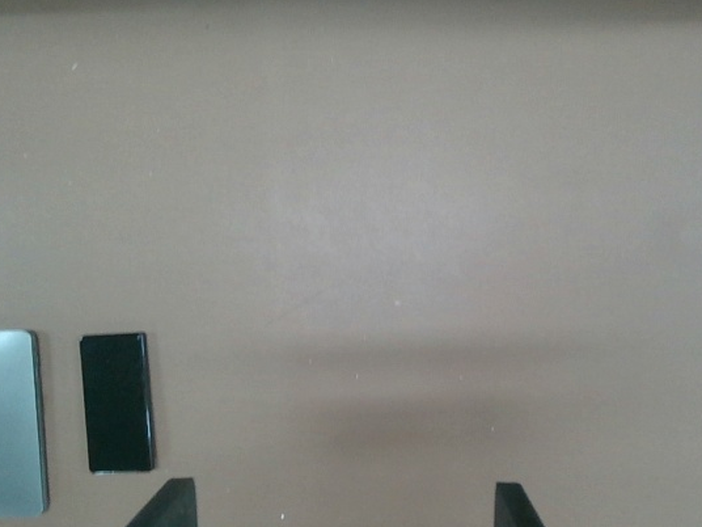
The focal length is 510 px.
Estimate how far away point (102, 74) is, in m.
0.55
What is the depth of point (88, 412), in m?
0.56
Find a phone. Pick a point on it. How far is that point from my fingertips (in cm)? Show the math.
Where the fingertips would meet: pixel (351, 493), depth: about 16.4 cm
Phone: pixel (119, 401), depth: about 56.3 cm
Forward = object depth - fingertip depth = 56.3 - 16.4 = 39.9 cm
Right of the fingertips: about -28.5 cm
Down from the fingertips: about 4.4 cm
Total distance = sqrt(forward^2 + right^2 + down^2) = sqrt(39.9^2 + (-28.5)^2 + 4.4^2) = 49.2 cm
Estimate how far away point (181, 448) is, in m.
0.57
